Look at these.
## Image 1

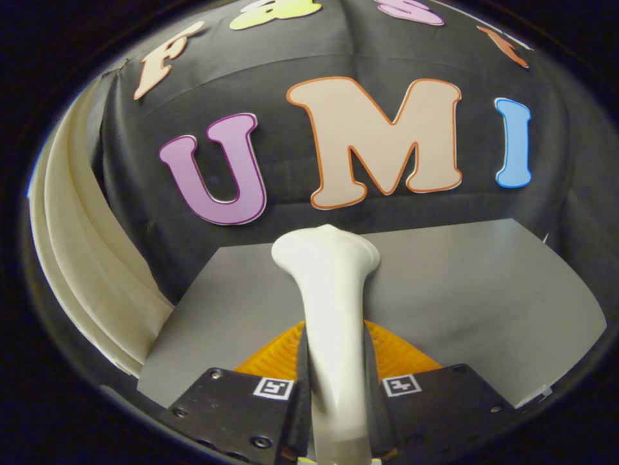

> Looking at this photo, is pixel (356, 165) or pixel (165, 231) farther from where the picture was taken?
pixel (165, 231)
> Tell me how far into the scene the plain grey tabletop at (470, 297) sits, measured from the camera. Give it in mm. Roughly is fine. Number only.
182
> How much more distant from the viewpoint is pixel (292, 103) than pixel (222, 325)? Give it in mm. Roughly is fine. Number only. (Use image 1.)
111
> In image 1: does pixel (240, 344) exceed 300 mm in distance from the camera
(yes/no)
No.
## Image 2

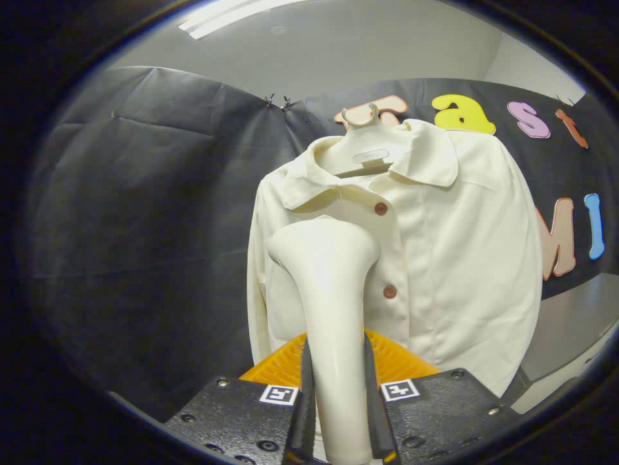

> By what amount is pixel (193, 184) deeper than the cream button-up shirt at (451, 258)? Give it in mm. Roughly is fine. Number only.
320
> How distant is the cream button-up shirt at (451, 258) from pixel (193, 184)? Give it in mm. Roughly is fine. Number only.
593
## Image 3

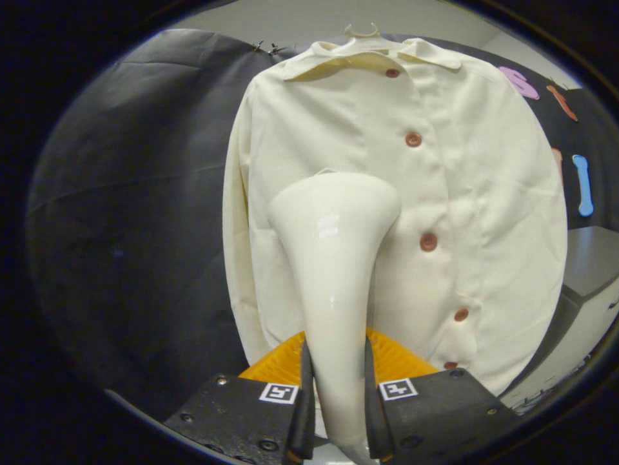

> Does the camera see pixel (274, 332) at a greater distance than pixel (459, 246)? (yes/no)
Yes.
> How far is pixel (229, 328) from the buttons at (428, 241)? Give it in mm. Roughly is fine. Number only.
425
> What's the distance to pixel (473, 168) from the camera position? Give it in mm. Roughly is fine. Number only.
124
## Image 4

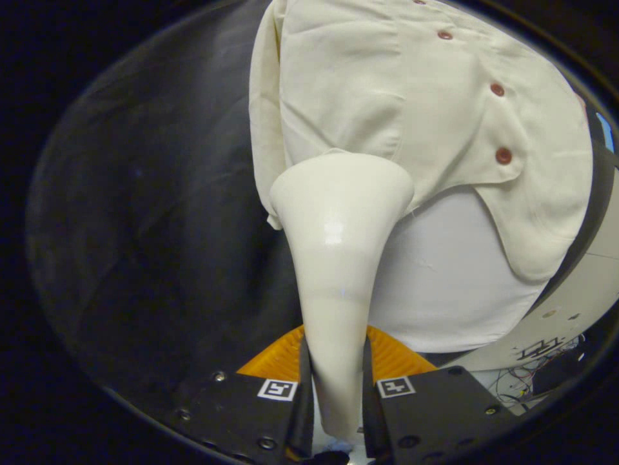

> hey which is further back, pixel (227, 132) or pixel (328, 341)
pixel (227, 132)
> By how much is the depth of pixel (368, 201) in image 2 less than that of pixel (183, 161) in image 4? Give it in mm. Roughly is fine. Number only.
138
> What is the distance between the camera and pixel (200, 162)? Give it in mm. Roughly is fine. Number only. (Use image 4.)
372
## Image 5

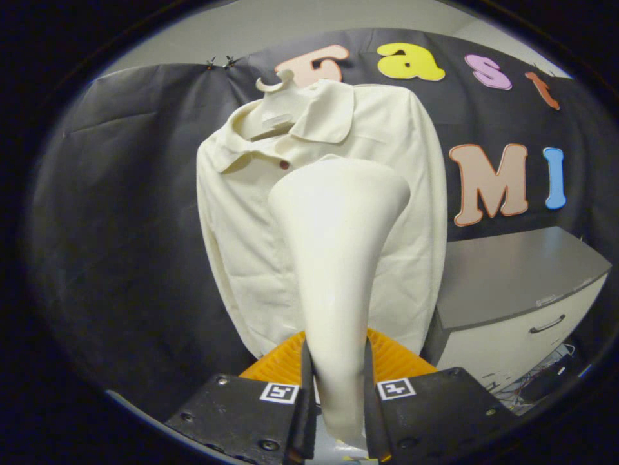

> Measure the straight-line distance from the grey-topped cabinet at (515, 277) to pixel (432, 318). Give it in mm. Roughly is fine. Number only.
223
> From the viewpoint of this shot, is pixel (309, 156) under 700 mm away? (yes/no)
Yes.
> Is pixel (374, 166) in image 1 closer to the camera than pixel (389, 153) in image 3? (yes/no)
No.
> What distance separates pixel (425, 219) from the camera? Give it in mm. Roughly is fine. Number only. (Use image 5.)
246
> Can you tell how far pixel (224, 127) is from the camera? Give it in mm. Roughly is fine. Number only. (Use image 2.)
581
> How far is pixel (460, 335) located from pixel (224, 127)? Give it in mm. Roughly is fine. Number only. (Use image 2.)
831
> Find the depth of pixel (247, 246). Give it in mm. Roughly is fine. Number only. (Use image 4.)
359
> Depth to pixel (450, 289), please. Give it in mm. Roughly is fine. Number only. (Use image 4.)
164
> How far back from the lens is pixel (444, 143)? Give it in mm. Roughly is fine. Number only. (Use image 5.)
499
